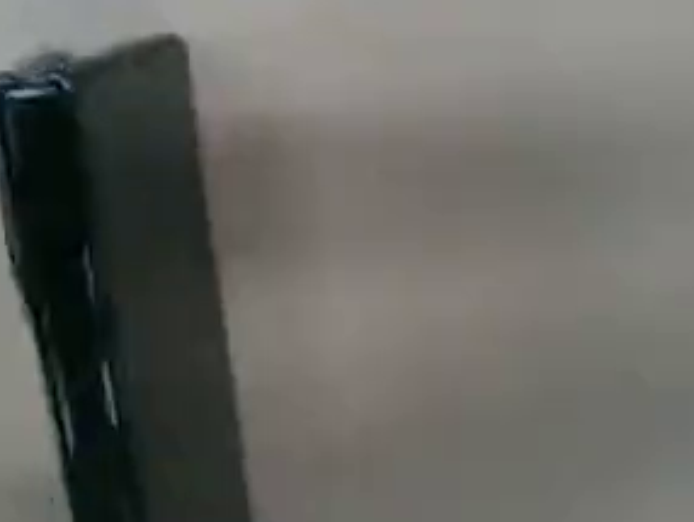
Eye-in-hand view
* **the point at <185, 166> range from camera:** 186 millimetres.
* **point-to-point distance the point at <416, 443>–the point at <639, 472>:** 55 millimetres.
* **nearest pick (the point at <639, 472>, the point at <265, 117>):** The point at <265, 117>.
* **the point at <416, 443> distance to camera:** 227 millimetres.
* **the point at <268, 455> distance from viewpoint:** 225 millimetres.
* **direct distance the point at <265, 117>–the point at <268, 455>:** 81 millimetres.
